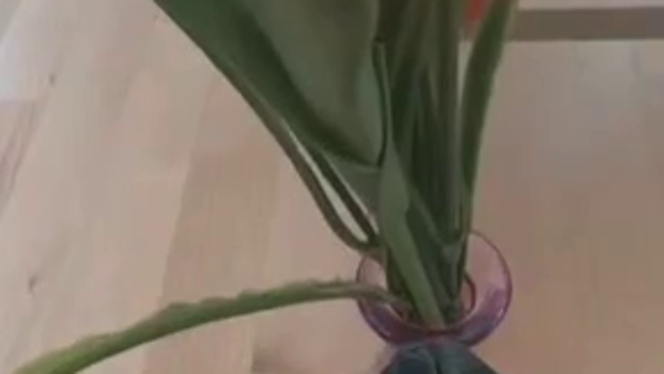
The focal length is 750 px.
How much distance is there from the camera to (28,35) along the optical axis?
1.537 ft

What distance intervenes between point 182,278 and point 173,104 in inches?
4.66

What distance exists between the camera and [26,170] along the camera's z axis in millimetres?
392

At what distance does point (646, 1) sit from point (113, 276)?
0.816 ft

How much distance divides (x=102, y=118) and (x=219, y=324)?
0.155m

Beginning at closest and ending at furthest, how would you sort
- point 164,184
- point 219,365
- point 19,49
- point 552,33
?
point 552,33 → point 219,365 → point 164,184 → point 19,49

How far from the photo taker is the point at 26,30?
1.549 feet

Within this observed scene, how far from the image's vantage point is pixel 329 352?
0.309m

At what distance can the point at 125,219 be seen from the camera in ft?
1.196

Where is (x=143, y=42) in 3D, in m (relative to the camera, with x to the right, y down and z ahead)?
(-0.112, -0.086, 0.456)

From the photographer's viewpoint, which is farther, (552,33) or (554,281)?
(554,281)

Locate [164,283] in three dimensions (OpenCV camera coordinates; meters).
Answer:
(-0.076, 0.044, 0.338)

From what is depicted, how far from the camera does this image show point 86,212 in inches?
14.56

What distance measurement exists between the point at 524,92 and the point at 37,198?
0.852 ft

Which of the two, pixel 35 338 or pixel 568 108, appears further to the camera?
pixel 568 108

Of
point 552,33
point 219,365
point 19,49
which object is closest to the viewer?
point 552,33

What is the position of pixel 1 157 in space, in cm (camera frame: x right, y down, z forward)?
(-17.6, -1.5, 40.1)

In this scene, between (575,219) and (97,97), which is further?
(97,97)

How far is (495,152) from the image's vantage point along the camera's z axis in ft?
1.238

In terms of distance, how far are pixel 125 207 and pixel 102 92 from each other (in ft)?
0.293

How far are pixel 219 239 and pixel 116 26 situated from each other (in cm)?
18.6

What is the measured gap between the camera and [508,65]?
0.420 m

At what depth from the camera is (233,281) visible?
13.25 inches
